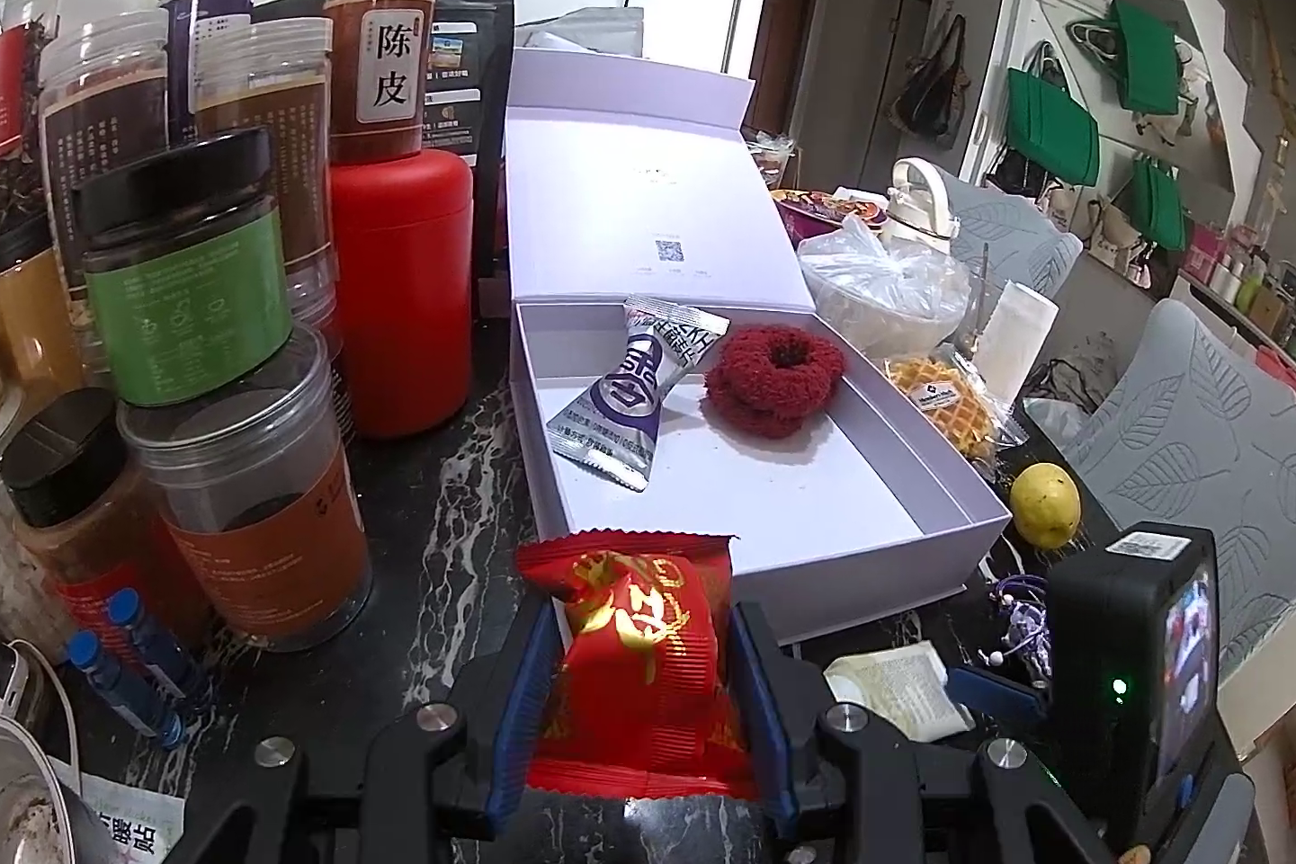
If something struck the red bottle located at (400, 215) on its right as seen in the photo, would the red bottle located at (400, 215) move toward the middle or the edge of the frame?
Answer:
the edge
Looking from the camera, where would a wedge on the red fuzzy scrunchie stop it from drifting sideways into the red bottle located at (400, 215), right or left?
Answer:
left
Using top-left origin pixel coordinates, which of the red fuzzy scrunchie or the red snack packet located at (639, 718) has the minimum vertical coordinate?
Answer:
the red fuzzy scrunchie
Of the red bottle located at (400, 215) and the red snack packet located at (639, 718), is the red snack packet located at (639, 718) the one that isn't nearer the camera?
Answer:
no
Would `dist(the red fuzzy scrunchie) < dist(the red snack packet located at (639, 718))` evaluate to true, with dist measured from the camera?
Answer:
no
